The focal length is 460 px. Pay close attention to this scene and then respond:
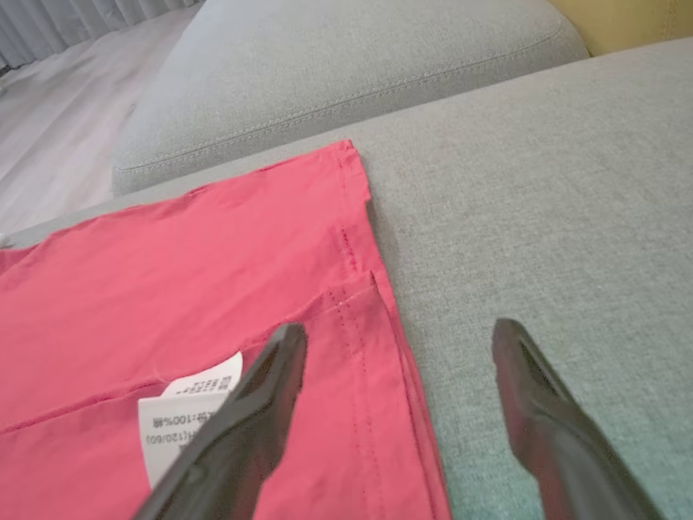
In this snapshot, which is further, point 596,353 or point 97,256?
point 97,256

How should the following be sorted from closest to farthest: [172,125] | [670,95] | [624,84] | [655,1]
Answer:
[670,95] → [624,84] → [655,1] → [172,125]

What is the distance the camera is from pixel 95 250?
0.282m

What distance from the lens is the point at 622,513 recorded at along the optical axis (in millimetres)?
55

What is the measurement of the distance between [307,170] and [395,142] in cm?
6.0

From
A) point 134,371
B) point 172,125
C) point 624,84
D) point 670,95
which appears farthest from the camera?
point 172,125

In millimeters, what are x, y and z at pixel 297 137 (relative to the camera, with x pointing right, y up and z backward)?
(-49, 125, -496)

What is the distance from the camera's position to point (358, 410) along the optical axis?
0.144 meters

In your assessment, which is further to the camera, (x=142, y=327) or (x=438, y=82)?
(x=438, y=82)

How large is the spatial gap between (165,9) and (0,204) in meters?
2.363

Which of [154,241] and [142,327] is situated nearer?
[142,327]

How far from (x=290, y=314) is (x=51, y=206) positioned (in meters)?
1.507

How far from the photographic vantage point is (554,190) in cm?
20.8

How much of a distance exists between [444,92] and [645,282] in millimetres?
362

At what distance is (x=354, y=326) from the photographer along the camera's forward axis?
0.549 ft

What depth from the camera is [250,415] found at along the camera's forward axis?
3.16 inches

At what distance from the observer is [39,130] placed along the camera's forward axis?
207.6 centimetres

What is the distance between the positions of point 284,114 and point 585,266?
38.9 centimetres

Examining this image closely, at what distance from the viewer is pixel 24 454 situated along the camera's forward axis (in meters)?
0.174

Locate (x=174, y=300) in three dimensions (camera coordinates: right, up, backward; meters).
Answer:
(-0.078, -0.019, -0.220)

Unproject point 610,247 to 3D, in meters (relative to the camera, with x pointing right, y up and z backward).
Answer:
(0.104, 0.005, -0.173)

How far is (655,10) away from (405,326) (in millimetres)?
439

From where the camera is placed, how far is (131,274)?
0.250 meters
